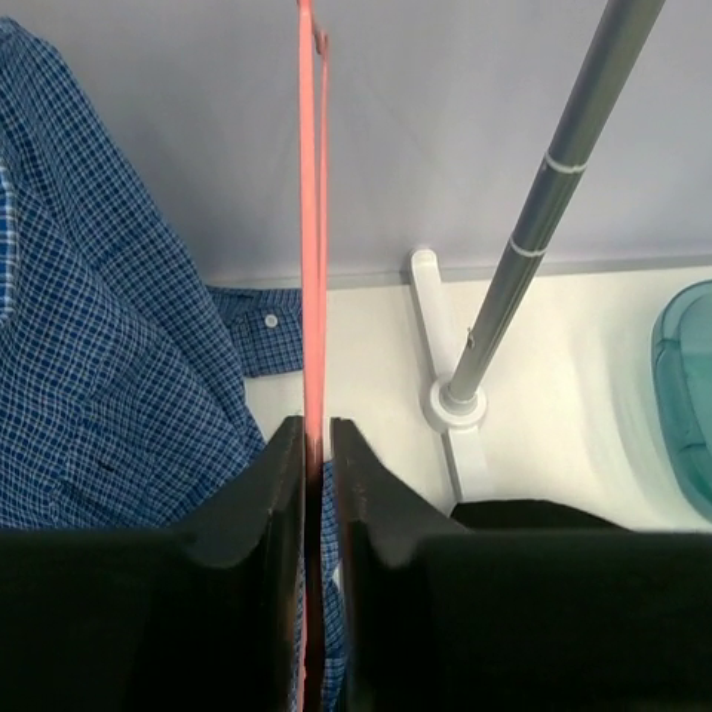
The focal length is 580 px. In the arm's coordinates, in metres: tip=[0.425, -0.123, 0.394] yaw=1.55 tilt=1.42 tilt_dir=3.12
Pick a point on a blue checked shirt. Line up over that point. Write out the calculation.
Blue checked shirt: pixel (51, 378)
Spot straight below the gripper: (318, 629)
Error right in the image: about -0.143 m
Error up in the image: about 0.089 m
Image right, in the arm's axes = (cos(yaw), sin(yaw)) = (cos(1.55), sin(1.55)) = (0.021, 1.000)
Image up, in the arm's axes = (-sin(yaw), cos(yaw)) = (-1.000, 0.021)
Move = error right * image right + error up * image up = -0.143 * (0.021, 1.000) + 0.089 * (-1.000, 0.021) = (-0.092, -0.141) m
Target = tip + move = (0.425, -0.123) + (-0.092, -0.141) = (0.333, -0.264) m
Length of the move = sqrt((-0.092)^2 + (-0.141)^2) = 0.168 m
Lined up to begin with (within 0.02 m)? 0.168 >= 0.02, so no
